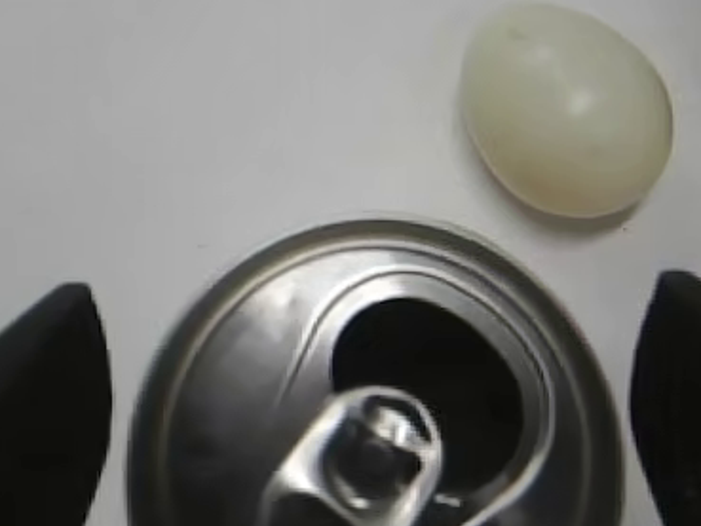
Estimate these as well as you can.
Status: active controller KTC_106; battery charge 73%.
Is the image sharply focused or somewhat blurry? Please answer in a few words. Somewhat blurry.
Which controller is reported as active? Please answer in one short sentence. The active controller is KTC_106.
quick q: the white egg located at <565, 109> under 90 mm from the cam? No
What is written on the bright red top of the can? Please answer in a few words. The can's top is silver, not red.
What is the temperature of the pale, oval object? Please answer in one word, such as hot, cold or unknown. Unknown
